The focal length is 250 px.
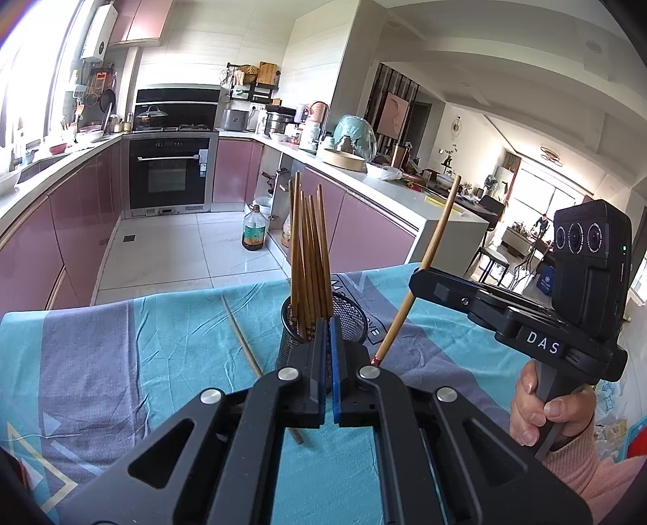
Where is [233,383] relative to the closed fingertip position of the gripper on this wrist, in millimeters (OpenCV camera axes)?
(-97, 97, 99)

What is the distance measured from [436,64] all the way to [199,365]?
348.2cm

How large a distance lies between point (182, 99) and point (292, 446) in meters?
2.626

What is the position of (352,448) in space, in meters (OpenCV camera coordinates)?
(0.027, 0.191, 0.199)

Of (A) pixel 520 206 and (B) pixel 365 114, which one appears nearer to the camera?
(B) pixel 365 114

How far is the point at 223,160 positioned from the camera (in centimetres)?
194.8

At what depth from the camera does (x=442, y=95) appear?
3.230 metres

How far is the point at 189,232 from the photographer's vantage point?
1.776 meters

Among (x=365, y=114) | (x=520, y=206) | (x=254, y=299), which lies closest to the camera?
(x=254, y=299)

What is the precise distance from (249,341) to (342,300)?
5.01 inches

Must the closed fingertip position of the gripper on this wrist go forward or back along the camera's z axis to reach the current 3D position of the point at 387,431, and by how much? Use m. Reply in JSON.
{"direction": "back", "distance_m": 0.079}

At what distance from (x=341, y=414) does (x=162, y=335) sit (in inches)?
10.88

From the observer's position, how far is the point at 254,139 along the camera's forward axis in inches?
77.40

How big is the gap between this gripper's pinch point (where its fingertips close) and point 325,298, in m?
0.126

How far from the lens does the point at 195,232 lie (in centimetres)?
180.3

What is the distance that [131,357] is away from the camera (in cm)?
20.3

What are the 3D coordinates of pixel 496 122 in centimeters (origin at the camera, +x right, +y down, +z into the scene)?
(322.3, -260.7, 329.4)

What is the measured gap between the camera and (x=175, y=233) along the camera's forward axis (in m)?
1.719

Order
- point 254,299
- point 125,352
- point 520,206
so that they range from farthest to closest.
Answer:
1. point 520,206
2. point 254,299
3. point 125,352

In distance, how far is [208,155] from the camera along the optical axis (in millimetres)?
1847

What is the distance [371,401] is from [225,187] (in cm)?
236.5

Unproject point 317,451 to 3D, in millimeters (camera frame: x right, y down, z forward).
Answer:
(-8, 186, 189)

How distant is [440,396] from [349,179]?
96.6 centimetres

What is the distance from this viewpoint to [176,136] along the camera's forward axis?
1601 mm

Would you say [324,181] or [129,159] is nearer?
[324,181]

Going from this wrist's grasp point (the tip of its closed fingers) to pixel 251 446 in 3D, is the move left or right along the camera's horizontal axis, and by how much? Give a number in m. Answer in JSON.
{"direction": "left", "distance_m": 0.018}

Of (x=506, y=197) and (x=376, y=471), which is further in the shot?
(x=506, y=197)
